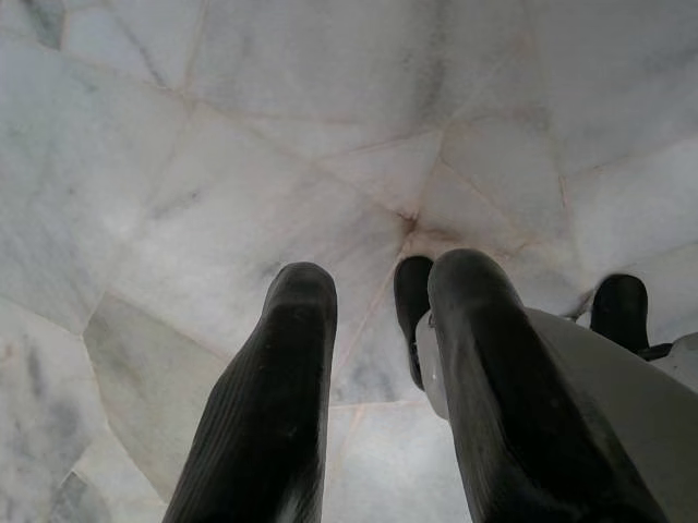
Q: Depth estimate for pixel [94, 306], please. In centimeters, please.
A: 69.0
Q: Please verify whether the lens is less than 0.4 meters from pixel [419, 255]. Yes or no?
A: No.
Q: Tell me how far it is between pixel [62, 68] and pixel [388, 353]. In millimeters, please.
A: 648
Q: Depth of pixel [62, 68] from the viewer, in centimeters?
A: 65.9
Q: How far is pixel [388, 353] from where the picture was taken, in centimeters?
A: 65.8
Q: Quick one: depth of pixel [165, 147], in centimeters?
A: 65.8
